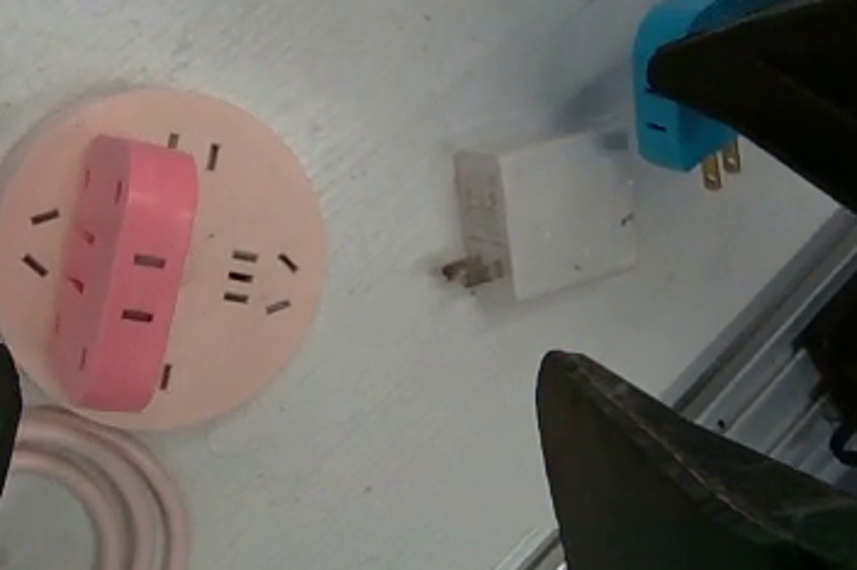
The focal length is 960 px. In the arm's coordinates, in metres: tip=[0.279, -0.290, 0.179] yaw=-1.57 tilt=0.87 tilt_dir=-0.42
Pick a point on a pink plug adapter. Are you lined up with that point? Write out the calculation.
Pink plug adapter: at (127, 242)
Where the gripper would land, going straight down: (145, 304)
Gap right in the image ~ -0.003 m
Gap up in the image ~ 0.015 m
Image right, in the arm's axes = (cos(yaw), sin(yaw)) = (cos(-1.57), sin(-1.57)) = (0.001, -1.000)
Image up, in the arm's axes = (-sin(yaw), cos(yaw)) = (1.000, 0.001)
Move = gap right * image right + gap up * image up = -0.003 * (0.001, -1.000) + 0.015 * (1.000, 0.001) = (0.015, 0.003) m
Target = tip + move = (0.279, -0.290) + (0.015, 0.003) = (0.294, -0.287) m
Length of the move = sqrt(0.015**2 + 0.003**2) = 0.015 m
Lined up (within 0.02 m)? 0.015 < 0.02, so yes
